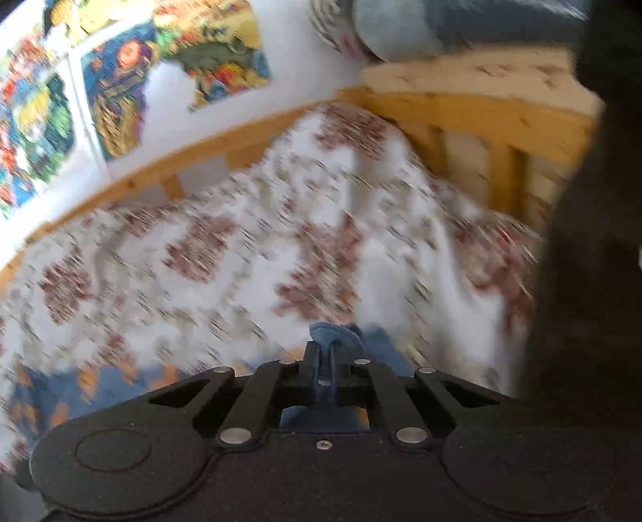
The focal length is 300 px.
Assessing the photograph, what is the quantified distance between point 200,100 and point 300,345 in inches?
27.94

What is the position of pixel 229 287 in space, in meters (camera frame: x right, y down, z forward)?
(-0.145, 0.016, 0.446)

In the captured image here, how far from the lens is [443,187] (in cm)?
36.0

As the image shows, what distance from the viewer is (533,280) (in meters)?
0.162

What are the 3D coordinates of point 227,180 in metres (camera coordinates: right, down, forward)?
(-0.240, -0.239, 0.690)

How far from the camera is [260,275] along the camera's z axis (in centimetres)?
43.8

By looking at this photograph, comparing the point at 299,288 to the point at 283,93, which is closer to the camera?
the point at 299,288

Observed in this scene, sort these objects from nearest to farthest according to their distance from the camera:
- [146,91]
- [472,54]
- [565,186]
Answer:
[565,186]
[472,54]
[146,91]

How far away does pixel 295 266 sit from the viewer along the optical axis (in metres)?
0.424

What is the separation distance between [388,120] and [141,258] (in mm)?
608

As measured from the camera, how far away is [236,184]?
2.146 ft

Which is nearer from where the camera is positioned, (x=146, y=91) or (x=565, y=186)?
(x=565, y=186)

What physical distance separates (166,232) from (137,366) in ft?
1.083

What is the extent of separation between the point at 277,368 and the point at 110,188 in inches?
33.41

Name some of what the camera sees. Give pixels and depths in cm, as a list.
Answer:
- bedspread [240, 261]: 47.1 cm

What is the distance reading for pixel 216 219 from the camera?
1.813 ft

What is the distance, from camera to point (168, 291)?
47.7 cm

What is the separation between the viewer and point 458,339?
177 millimetres
